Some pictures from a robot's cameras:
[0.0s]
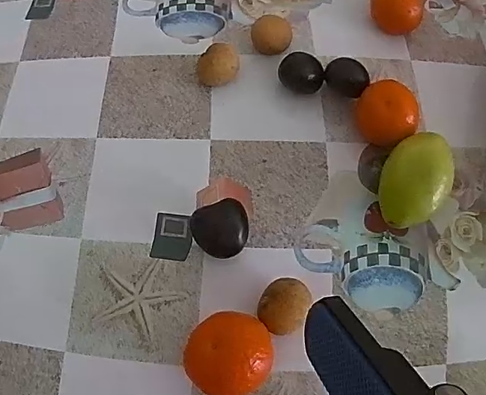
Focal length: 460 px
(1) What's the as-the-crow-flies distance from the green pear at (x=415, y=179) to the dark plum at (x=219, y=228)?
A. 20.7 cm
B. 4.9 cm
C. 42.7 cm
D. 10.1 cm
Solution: D. 10.1 cm
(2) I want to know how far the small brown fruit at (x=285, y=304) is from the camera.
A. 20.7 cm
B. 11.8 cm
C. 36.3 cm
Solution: A. 20.7 cm
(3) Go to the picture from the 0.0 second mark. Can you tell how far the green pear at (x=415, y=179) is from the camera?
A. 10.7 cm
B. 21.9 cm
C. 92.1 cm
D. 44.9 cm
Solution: B. 21.9 cm
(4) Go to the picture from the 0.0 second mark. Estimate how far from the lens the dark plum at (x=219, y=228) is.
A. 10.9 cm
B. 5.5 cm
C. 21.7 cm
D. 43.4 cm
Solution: C. 21.7 cm
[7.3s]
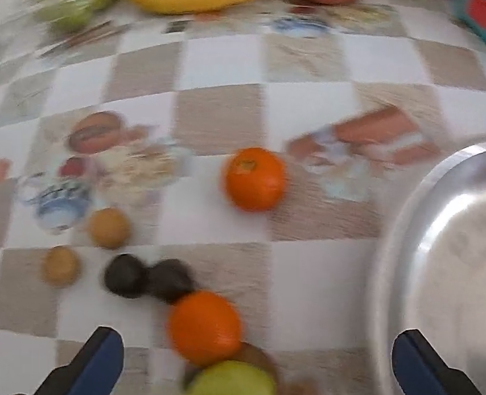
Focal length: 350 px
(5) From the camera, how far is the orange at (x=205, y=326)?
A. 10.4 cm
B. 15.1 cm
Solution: B. 15.1 cm
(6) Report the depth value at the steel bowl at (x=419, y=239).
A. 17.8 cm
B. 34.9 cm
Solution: A. 17.8 cm
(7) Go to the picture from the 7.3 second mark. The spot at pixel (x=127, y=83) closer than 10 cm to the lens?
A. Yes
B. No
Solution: B. No
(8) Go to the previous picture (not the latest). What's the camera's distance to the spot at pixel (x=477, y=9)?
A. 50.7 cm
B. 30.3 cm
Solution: B. 30.3 cm
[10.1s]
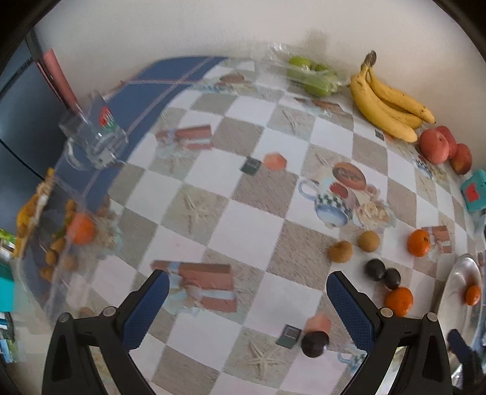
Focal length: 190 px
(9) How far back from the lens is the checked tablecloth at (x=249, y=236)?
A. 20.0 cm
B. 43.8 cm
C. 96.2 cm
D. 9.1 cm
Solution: A. 20.0 cm
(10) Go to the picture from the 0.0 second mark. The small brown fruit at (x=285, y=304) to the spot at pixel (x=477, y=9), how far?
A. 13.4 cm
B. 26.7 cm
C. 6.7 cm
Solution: B. 26.7 cm
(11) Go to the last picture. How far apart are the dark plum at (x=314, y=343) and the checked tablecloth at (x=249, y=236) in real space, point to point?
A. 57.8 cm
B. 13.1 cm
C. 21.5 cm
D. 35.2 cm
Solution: B. 13.1 cm
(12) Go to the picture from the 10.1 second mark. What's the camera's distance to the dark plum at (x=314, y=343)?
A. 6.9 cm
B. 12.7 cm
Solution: B. 12.7 cm
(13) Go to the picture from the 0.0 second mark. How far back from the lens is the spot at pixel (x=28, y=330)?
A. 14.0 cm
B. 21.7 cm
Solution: B. 21.7 cm
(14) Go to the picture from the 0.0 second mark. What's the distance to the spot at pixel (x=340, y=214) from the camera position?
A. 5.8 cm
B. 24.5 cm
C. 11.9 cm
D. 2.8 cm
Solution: B. 24.5 cm
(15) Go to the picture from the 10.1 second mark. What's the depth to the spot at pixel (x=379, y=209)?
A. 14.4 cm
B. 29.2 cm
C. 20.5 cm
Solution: C. 20.5 cm
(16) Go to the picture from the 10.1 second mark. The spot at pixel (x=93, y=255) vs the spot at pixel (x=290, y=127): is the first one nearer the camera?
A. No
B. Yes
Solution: B. Yes
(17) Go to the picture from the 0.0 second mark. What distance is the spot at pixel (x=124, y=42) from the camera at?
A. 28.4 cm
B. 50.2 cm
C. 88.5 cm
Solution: A. 28.4 cm
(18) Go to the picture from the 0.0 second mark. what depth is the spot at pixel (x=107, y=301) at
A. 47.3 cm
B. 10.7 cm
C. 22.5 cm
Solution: C. 22.5 cm
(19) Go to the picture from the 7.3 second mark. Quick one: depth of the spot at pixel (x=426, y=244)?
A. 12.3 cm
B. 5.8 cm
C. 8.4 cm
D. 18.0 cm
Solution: D. 18.0 cm
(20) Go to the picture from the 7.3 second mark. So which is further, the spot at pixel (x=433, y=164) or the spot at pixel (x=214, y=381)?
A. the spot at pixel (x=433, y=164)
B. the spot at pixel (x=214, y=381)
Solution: A. the spot at pixel (x=433, y=164)
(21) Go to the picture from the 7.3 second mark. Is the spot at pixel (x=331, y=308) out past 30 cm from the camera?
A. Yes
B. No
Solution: B. No
